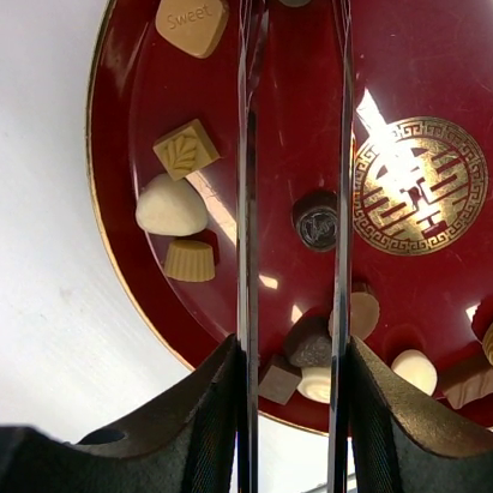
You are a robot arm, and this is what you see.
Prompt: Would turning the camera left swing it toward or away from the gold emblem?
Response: Away from.

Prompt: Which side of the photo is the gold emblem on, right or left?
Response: Right.

